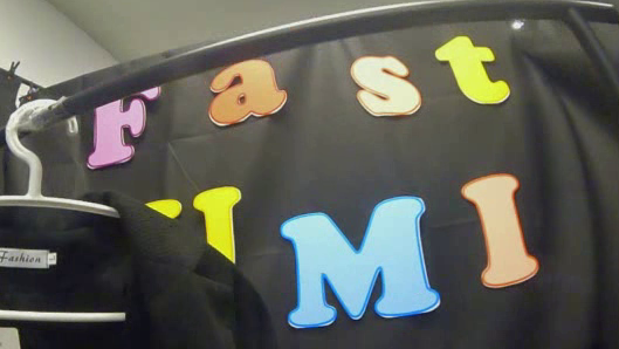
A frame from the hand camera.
**Question:** Let me know whether the point at 335,211 is farther from the camera than 500 millimetres. Return a boolean.
**Answer:** True

**Question:** Which object has the greater depth, the point at 440,45 or the point at 82,13?
**Answer:** The point at 82,13 is deeper.

**Question:** How far does the point at 473,107 lie from the point of view of this shot?
**Answer:** Estimated at 952 millimetres.

**Question:** Estimate the camera's range to the point at 234,114.
**Answer:** Roughly 1009 millimetres from the viewpoint.

**Question:** Where along the depth axis is the point at 183,110, counting from the camera?
**Answer:** Estimated at 1028 millimetres.

**Question:** What's the depth of the point at 463,230 in this frame?
**Answer:** 820 millimetres from the camera.

